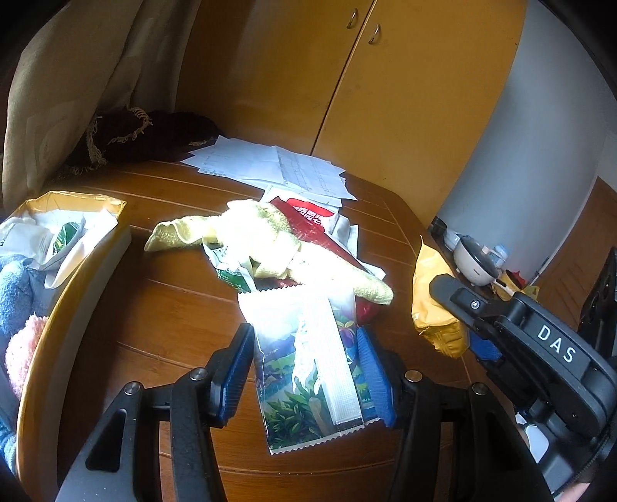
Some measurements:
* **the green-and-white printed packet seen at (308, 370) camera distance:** 110 millimetres
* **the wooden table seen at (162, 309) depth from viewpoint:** 159 millimetres
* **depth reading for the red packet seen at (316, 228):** 223 millimetres
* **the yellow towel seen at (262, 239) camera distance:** 173 millimetres
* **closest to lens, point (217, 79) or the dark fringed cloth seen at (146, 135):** the dark fringed cloth seen at (146, 135)
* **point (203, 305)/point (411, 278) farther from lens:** point (411, 278)
